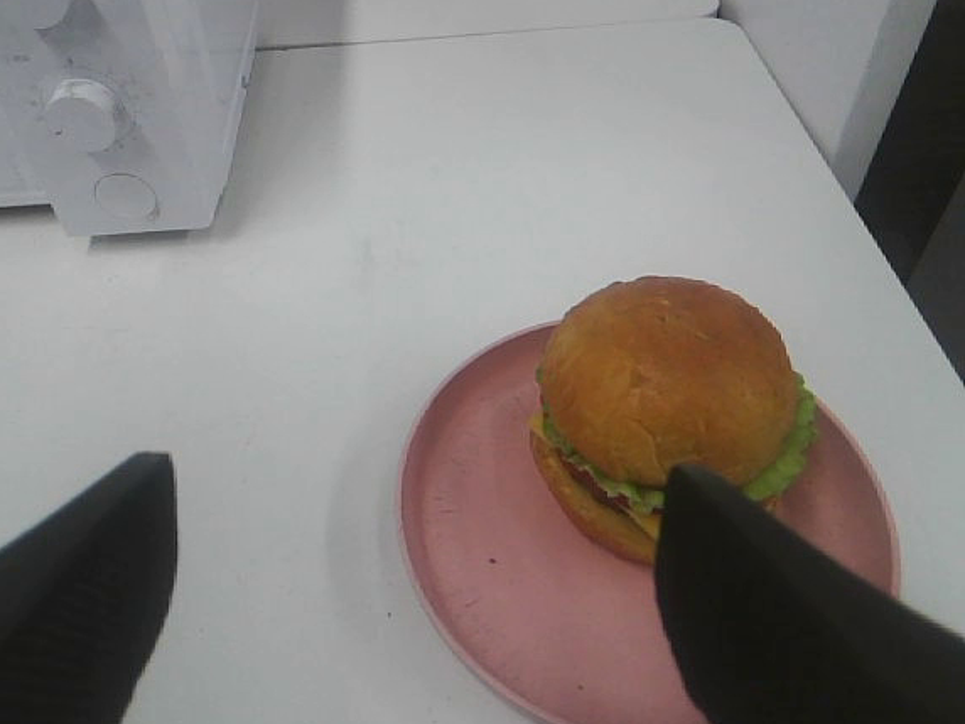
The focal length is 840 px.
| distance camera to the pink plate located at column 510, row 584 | 366 millimeters |
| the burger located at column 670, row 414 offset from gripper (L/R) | 96 millimeters to the right |
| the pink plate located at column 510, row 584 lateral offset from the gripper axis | 40 millimeters to the right |
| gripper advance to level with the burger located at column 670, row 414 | 179 millimeters |
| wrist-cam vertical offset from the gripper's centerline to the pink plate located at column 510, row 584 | 174 millimeters down |
